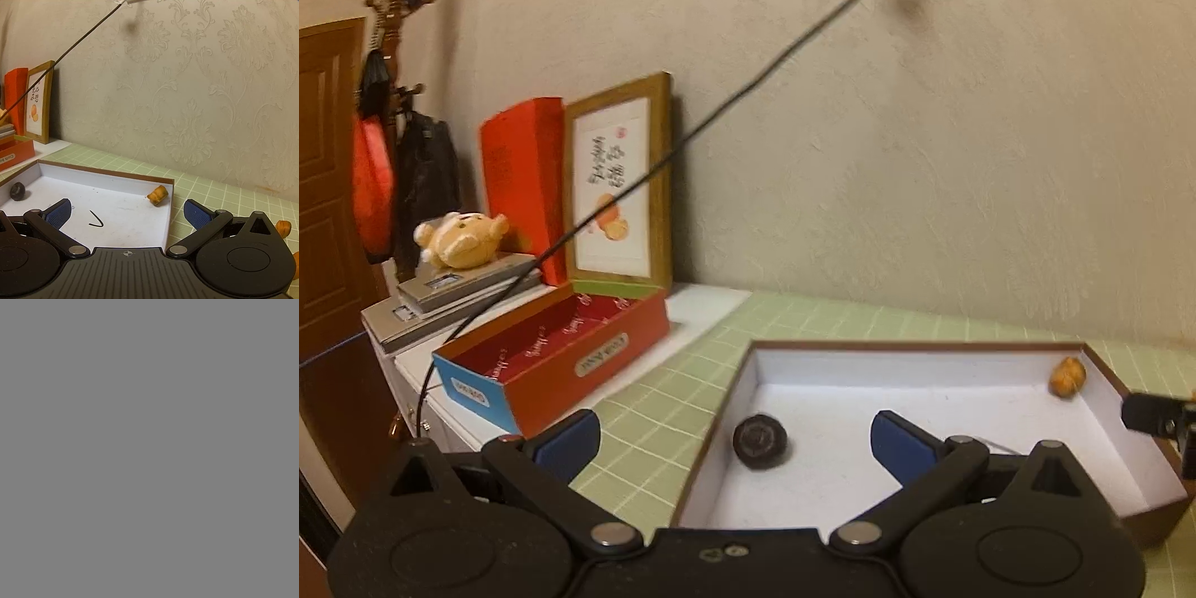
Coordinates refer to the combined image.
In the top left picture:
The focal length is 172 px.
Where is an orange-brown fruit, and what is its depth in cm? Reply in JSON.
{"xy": [158, 194], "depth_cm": 29.7}
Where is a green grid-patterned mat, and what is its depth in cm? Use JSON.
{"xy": [208, 184], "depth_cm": 37.3}
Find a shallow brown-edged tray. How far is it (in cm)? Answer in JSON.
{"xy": [104, 171], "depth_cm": 35.2}
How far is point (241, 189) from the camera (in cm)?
34.1
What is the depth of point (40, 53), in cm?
65.5
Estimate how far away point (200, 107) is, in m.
0.377
